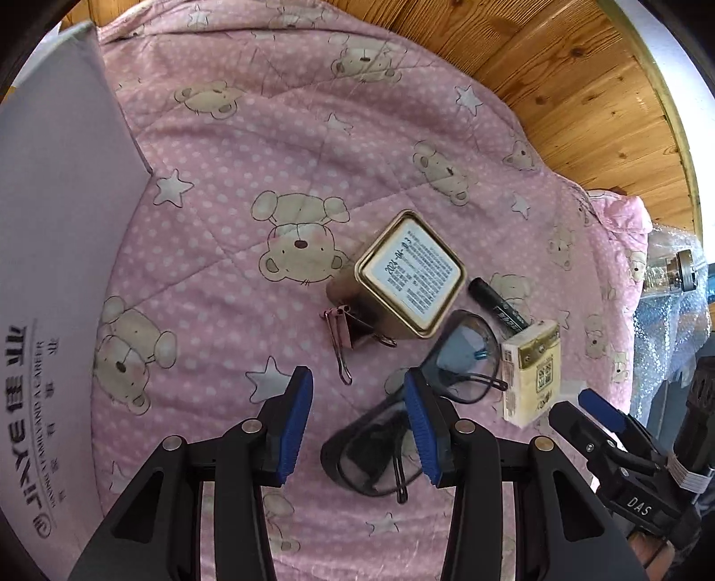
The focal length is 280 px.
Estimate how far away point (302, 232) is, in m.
0.151
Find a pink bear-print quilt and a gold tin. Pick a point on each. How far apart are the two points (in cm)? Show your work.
Pink bear-print quilt: at (286, 128), depth ≈ 14.1 cm
Gold tin: at (405, 283), depth ≈ 11.7 cm
Difference in the image plane ≈ 11.9 cm
Depth difference = 14.1 - 11.7 = 2.4 cm
Straight-line distance = √(difference in the image plane² + depth difference²) = √(11.9² + 2.4²) = 12.1 cm
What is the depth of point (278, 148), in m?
0.147
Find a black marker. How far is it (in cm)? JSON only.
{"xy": [480, 291], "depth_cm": 18.3}
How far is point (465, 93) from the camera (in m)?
0.167
